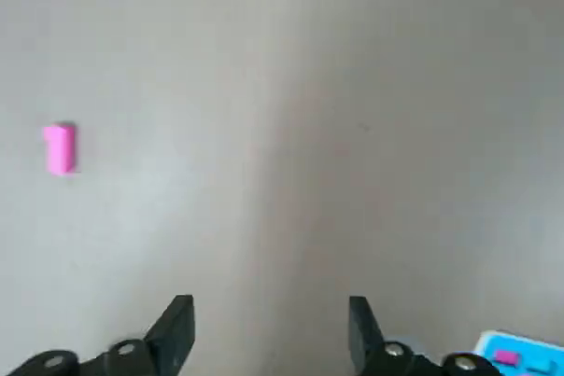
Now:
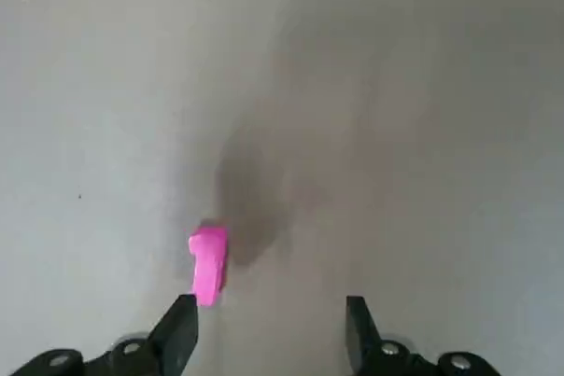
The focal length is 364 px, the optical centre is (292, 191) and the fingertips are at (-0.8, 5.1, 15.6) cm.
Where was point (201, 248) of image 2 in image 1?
[53, 135]
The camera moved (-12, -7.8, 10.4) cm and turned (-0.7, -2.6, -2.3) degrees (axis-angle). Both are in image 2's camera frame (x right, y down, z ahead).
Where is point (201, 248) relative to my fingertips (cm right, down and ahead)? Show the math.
Match in image 1: (53, 135)
Lens distortion: small
With the camera's turn undone = (53, 135) rotated by (0.7, 2.6, 2.3) degrees = (78, 123)
Disparity in y = 123 − 248 = -125 px
Pixels from centre = 123 − 191 = -68 px
Depth = (focal length × move down − pixels from centre × move ahead) ÷ disparity = (364 × (-7.8) − (-68) × 10.4) ÷ (-125) = (-2839.2 − (-707.2)) ÷ (-125) = -2132 ÷ (-125) = 17.1 cm
Right of the camera = (x − centre x) × depth ÷ focal length = (201 − 292) × 17.1 ÷ 364 = -4.3 cm
Down from the camera = (y − centre y) × depth ÷ focal length = (248 − 191) × 17.1 ÷ 364 = 2.7 cm
From the fingertips = (right, down, depth) − fingertips = (-4.3, 2.7, 17.1) − (-0.8, 5.1, 15.6) = (-3.5, -2.4, 1.5) cm
Is that point where the fingertips would close? no
